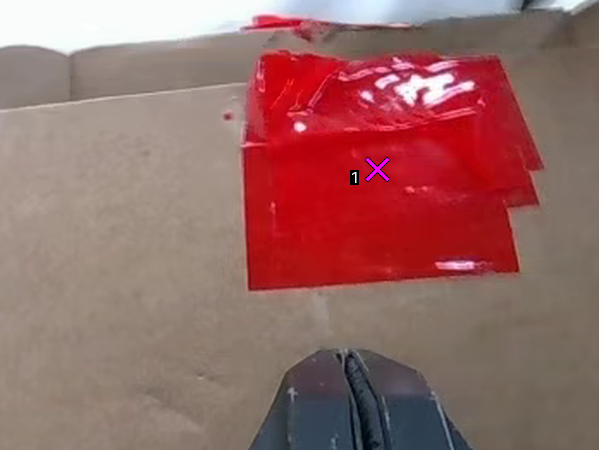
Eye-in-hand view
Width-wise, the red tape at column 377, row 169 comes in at 53 mm.
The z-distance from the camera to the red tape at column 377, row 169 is 120 mm.
